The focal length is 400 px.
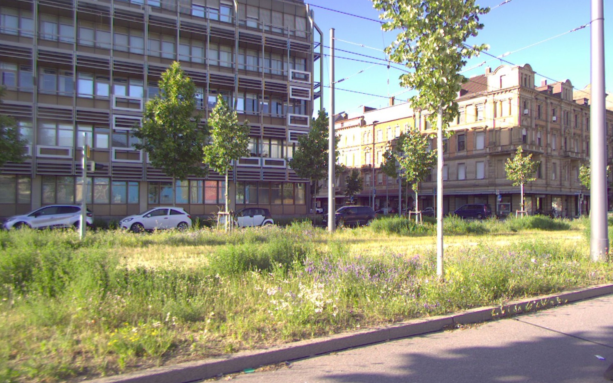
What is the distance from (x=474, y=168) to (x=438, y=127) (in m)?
53.5

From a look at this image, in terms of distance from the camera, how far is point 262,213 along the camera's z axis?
26.6 m

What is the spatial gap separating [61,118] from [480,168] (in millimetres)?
49272

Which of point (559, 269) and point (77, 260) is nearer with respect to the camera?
point (77, 260)

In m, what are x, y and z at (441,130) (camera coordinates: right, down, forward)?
(2.32, -1.02, 6.93)

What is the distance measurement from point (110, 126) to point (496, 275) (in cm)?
3351

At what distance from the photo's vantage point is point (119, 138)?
38347 mm

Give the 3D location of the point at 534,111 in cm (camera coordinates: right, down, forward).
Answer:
(3084, -1034, 5419)

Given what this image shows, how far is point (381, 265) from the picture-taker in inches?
315

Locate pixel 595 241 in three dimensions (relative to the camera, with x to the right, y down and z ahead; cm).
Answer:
(694, 116, 959)

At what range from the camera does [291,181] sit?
131 feet

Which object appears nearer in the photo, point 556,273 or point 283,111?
point 556,273

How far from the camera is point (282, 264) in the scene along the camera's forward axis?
7591 millimetres

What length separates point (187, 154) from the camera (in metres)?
26.2

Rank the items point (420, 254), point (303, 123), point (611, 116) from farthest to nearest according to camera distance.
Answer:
point (611, 116) → point (303, 123) → point (420, 254)

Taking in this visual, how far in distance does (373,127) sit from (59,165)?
5152 cm

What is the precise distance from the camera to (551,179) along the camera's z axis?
56.8 metres

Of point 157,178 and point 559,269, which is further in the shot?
point 157,178

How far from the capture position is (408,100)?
270 inches

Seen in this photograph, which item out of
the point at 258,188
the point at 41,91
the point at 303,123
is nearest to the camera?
the point at 41,91

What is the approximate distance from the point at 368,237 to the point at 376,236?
4.15 feet

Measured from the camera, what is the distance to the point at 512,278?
22.5 ft

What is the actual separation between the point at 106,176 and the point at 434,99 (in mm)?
32262
